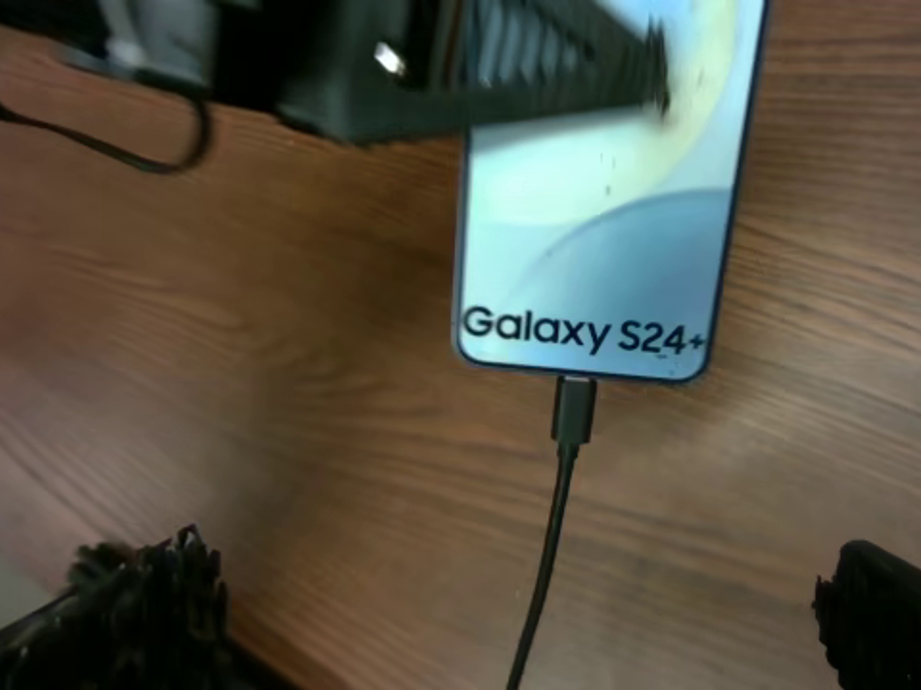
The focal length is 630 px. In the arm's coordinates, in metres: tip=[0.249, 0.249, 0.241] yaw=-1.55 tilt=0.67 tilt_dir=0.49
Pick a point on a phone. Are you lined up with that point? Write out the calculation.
Phone: pixel (607, 211)
Spot straight below the gripper: (698, 478)
Error right in the picture ~ -0.002 m
Error up in the picture ~ 0.080 m
Picture right, in the arm's axes = (cos(yaw), sin(yaw)) = (cos(-1.55), sin(-1.55)) = (0.021, -1.000)
Picture up, in the arm's axes = (-sin(yaw), cos(yaw)) = (1.000, 0.021)
Move = error right * picture right + error up * picture up = -0.002 * (0.021, -1.000) + 0.080 * (1.000, 0.021) = (0.080, 0.004) m
New position = tip + move = (0.249, 0.249) + (0.080, 0.004) = (0.329, 0.253) m
Distance to move = sqrt(0.080**2 + 0.004**2) = 0.080 m
Lined up (within 0.02 m)? 0.080 >= 0.02, so no
